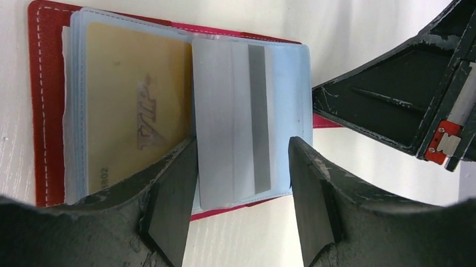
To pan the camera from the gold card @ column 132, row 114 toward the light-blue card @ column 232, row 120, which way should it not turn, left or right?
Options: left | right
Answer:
left
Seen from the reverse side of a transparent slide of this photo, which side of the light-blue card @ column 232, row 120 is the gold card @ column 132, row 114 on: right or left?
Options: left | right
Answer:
right
